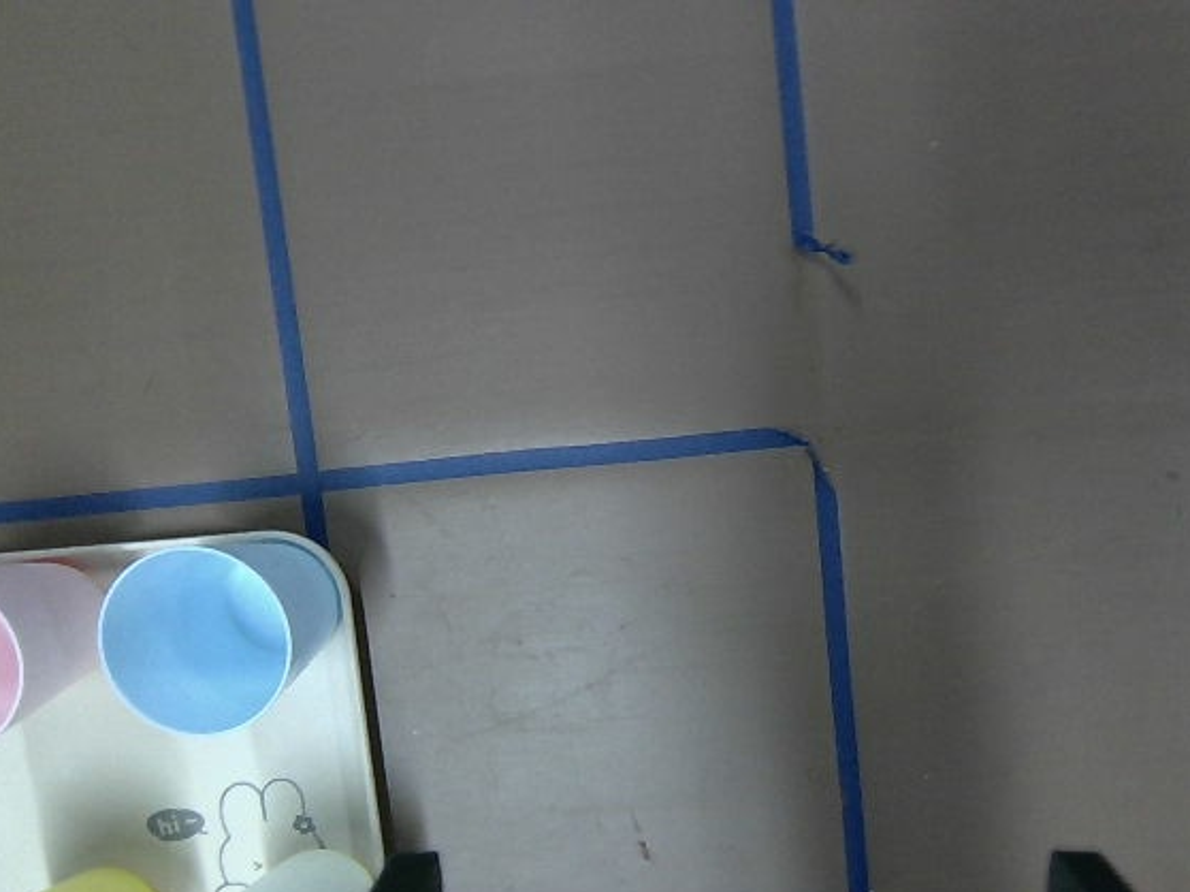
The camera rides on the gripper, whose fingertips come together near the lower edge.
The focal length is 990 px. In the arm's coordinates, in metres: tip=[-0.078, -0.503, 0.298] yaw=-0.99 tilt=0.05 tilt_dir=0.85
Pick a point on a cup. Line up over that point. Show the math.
Cup: pixel (210, 628)
Going straight down, the gripper lands at: (717, 594)
Gap right in the image ≈ -0.235 m
Gap up in the image ≈ -0.010 m
Image right, in the arm's axes = (cos(yaw), sin(yaw)) = (cos(-0.99), sin(-0.99)) = (0.549, -0.836)
Image up, in the arm's axes = (-sin(yaw), cos(yaw)) = (0.836, 0.549)
Move = gap right × image right + gap up × image up = -0.235 × (0.549, -0.836) + (-0.010) × (0.836, 0.549) = (-0.137, 0.191) m
Goal = tip + move = (-0.078, -0.503) + (-0.137, 0.191) = (-0.215, -0.312) m
Distance to move = √((-0.137)² + 0.191²) = 0.235 m
Lined up already (within 0.02 m)? 0.235 ≥ 0.02, so no
